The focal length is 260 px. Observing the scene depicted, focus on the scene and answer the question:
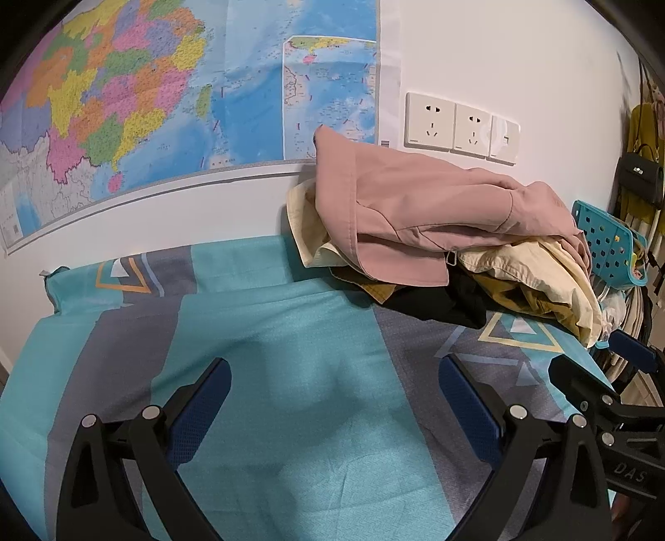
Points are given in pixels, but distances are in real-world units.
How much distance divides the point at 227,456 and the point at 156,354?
15.9 centimetres

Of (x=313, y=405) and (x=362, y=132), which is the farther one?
(x=362, y=132)

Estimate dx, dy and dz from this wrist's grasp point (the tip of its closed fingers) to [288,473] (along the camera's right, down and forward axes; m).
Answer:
(-0.034, 0.113, 0.029)

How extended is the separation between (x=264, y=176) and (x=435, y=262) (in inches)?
10.39

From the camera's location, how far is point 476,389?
0.251 ft

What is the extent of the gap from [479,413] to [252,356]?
9.24 inches

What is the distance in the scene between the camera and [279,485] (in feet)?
0.491

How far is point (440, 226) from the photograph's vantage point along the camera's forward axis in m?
0.266

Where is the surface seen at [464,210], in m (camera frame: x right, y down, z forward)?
(0.142, -0.079, 0.241)

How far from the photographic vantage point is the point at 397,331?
0.954ft

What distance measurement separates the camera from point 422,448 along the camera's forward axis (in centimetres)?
17.3

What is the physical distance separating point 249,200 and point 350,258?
0.196 metres

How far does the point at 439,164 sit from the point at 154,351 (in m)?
0.433

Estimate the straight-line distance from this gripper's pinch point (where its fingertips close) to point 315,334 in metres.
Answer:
0.159

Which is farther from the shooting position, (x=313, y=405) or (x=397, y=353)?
(x=397, y=353)

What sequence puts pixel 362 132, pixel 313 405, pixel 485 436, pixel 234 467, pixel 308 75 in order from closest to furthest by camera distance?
pixel 485 436 → pixel 234 467 → pixel 313 405 → pixel 308 75 → pixel 362 132

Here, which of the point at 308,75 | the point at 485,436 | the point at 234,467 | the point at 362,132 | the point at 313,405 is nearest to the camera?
the point at 485,436

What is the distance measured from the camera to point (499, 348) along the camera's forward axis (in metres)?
0.249

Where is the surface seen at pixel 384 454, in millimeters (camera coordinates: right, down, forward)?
(42, 137, 172)

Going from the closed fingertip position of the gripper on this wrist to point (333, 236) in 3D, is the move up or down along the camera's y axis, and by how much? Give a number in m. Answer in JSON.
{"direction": "up", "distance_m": 0.087}

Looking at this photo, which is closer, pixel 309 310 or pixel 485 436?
pixel 485 436

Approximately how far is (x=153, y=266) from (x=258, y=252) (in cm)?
19.7

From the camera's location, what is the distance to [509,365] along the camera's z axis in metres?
0.227

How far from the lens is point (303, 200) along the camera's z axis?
327 mm

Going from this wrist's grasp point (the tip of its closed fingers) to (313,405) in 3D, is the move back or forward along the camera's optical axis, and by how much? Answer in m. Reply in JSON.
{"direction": "forward", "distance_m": 0.082}

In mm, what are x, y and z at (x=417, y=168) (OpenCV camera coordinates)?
(106, -145, 284)

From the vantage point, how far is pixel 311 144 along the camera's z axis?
0.327 m
